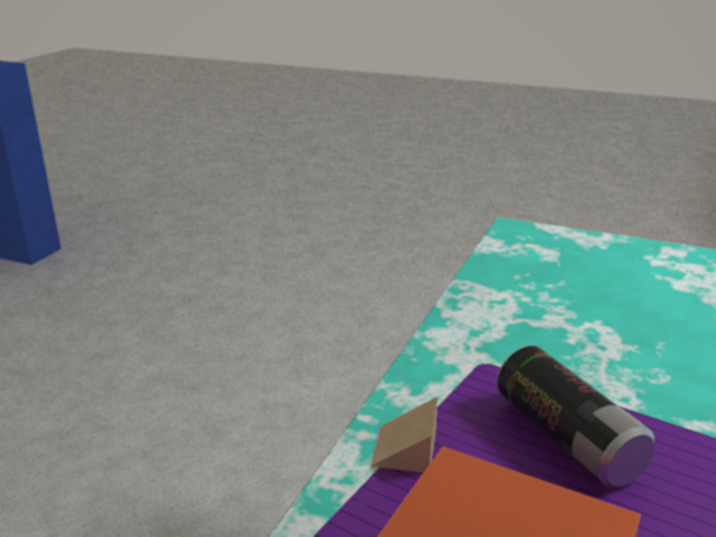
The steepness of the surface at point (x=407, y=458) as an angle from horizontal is 90°.
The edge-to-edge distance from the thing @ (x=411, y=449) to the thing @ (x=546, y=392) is 65 millimetres.
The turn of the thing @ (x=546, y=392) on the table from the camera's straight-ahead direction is 26°.
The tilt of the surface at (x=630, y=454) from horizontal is 90°.
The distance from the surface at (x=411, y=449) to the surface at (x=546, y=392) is 118 millimetres.
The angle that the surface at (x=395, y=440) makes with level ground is 38°.
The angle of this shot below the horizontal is 26°.
